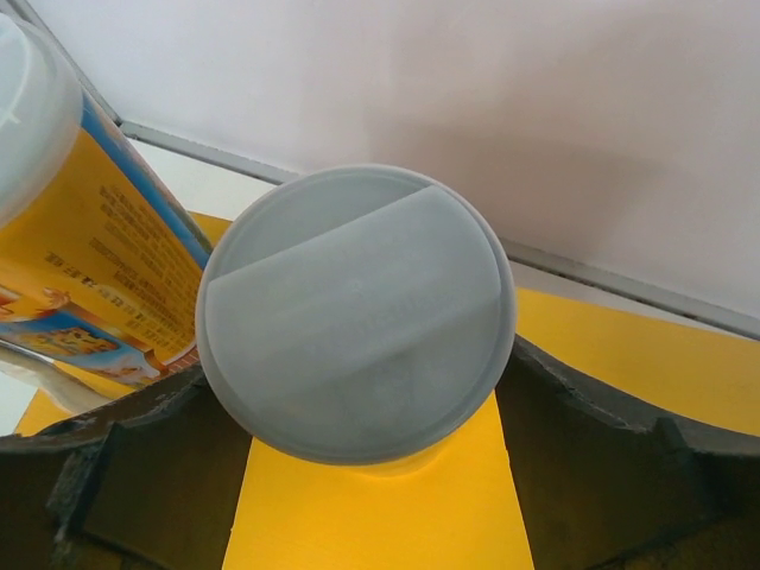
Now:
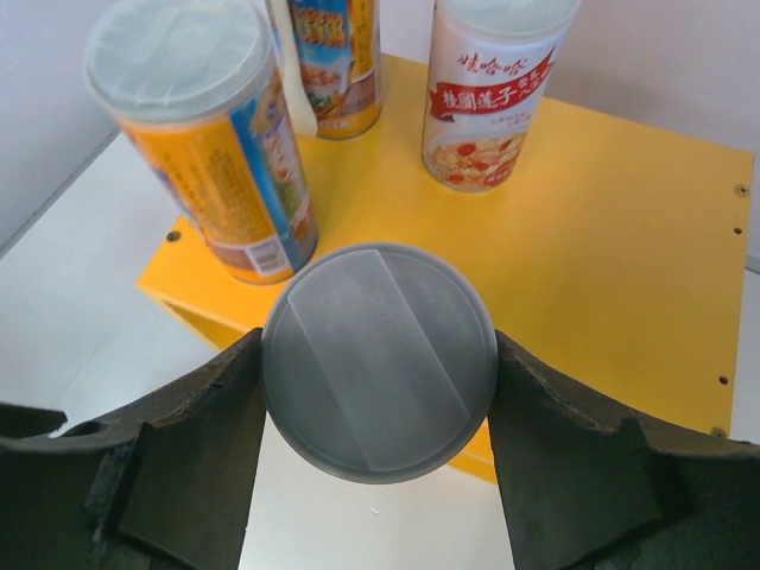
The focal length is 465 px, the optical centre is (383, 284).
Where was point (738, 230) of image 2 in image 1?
out of view
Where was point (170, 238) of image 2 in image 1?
out of view
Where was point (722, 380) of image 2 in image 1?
out of view
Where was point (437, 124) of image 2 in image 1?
hidden
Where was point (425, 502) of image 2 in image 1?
out of view
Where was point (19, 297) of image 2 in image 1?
out of view
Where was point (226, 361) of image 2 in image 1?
on the gripper
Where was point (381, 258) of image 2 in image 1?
moved
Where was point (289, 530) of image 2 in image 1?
out of view
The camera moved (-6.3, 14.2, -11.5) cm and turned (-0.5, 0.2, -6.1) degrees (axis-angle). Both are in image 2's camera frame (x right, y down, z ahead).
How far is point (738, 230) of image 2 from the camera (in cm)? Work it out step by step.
Same point in image 1: out of view, so can't triangulate
Depth by eye ≈ 29.5 cm
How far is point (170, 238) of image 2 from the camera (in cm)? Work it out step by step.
Same point in image 1: out of view, so can't triangulate
Depth by eye ≈ 29.4 cm
